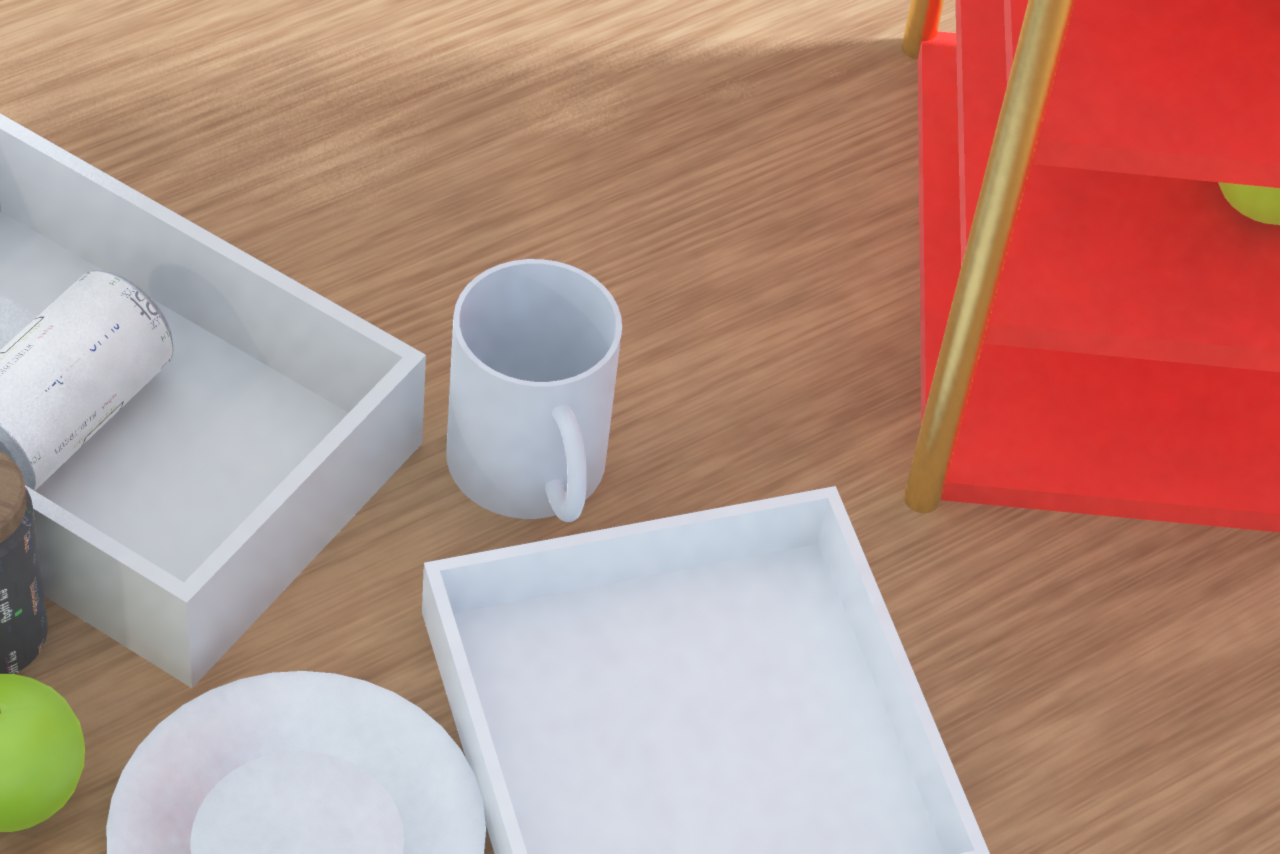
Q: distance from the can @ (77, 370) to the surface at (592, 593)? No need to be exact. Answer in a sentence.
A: The distance of the can @ (77, 370) from the surface at (592, 593) is about 0.3 m.
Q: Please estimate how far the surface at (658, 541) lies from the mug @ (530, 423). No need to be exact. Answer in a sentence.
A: The distance separating the surface at (658, 541) and the mug @ (530, 423) is roughly 0.1 m.
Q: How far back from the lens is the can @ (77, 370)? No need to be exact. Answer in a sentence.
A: The can @ (77, 370) has a depth from the camera of 1.5 m.
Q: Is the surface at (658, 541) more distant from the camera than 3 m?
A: no
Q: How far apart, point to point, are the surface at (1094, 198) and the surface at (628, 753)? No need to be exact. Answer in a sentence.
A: The estimated distance from the surface at (628, 753) to the surface at (1094, 198) is 0.4 m.
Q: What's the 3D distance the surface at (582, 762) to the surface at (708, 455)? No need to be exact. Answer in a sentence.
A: The actual distance between the surface at (582, 762) and the surface at (708, 455) is close to 0.2 m.
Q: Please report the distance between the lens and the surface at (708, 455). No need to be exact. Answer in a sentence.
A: The range from the camera to the surface at (708, 455) is 1.6 m.
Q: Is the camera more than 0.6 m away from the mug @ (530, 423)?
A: yes
